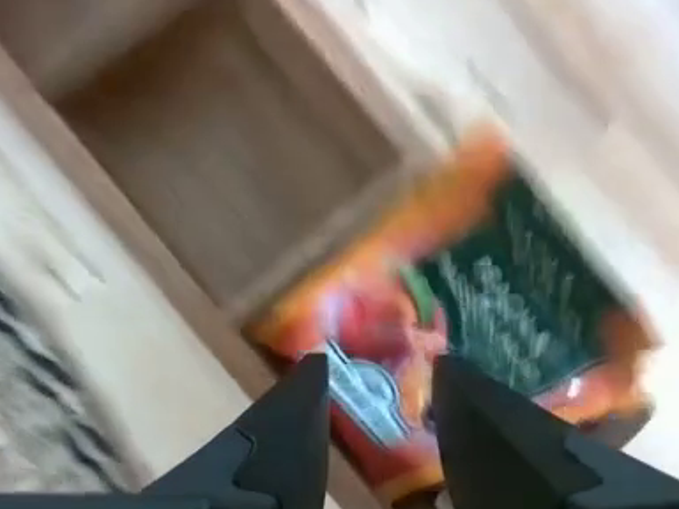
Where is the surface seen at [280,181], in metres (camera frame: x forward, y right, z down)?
(0.191, -0.020, -0.024)

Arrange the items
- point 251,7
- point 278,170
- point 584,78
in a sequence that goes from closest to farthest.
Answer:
point 251,7 → point 278,170 → point 584,78

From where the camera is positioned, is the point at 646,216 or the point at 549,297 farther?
the point at 646,216

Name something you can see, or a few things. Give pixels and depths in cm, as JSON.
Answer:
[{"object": "wooden tray", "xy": [209, 131], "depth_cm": 19.0}]

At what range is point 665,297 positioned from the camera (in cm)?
20.7

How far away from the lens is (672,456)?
20.1 cm

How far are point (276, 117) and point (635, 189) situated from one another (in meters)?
0.131

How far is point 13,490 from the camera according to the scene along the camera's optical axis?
6.84 inches

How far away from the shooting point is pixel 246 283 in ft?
0.614

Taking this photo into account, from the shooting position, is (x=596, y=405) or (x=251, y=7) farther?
(x=251, y=7)

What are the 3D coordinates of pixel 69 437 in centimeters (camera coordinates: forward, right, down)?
(17.6, -8.5, 5.8)

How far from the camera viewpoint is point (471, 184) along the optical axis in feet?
0.451

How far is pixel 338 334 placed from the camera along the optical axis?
5.84 inches

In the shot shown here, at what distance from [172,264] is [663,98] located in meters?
0.186

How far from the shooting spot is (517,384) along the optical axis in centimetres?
13.3

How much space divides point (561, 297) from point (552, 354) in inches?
0.52

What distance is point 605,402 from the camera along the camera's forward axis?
0.133 metres

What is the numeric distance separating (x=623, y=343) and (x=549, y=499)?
86 millimetres
